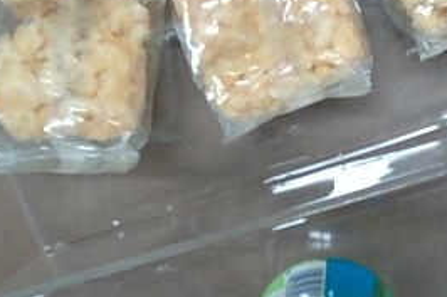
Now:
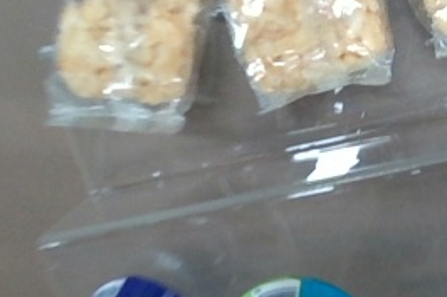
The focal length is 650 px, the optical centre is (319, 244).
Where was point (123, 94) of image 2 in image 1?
[67, 132]
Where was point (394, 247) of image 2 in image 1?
[392, 284]
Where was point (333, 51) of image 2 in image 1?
[303, 62]
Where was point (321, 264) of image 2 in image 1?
out of view
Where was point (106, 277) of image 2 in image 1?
out of view
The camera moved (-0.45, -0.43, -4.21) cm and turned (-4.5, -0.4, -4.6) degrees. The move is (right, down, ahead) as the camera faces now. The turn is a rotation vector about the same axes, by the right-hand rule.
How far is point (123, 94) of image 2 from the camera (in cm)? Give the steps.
In image 1: (67, 132)
Lens distortion: small
Without the rotation = (67, 132) rotated by (4.5, 0.4, 4.6) degrees = (80, 59)
Shift in x = 80 - 123 = -43 px
Pixels from centre = 80 - 319 = -239 px
Depth = (focal length · move right - pixels from centre · move ahead) / shift = (650 · (-0.45) - (-239) · (-4.21)) / (-43) = (-292.5 - 1006.19) / (-43) = -1298.69 / (-43) = 30.2 cm
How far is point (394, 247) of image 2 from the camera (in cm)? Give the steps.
In image 1: (392, 284)
Lens distortion: small
Without the rotation = (392, 284) rotated by (4.5, 0.4, 4.6) degrees = (395, 239)
Shift in y = 239 - 247 = -8 px, too small to triangulate
Depth ≈ 36.6 cm
